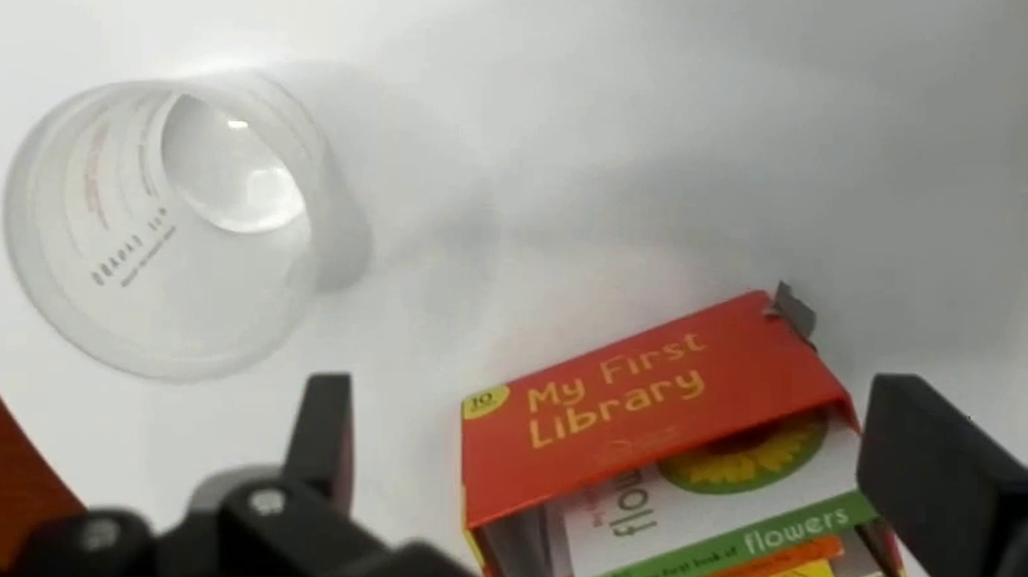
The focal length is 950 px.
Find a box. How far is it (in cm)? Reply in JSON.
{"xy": [714, 374], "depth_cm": 34.7}
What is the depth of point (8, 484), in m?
1.253
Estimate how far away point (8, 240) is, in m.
0.285
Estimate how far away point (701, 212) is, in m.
0.386
